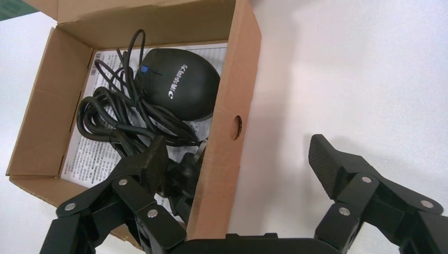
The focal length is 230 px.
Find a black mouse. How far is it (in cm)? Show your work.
Position in the image: (178, 78)
Endpoints: (166, 108), (194, 53)
Span in pixels = √((194 - 166)² + (108 - 53)²) = 62 px
Actual span ≈ 5.3 cm
Depth = focal length · actual span / span in pixels = 230 · 5.3 / 62 = 19.7 cm
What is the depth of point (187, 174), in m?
0.172
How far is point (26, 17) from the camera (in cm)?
42.0
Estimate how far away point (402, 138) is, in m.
0.150
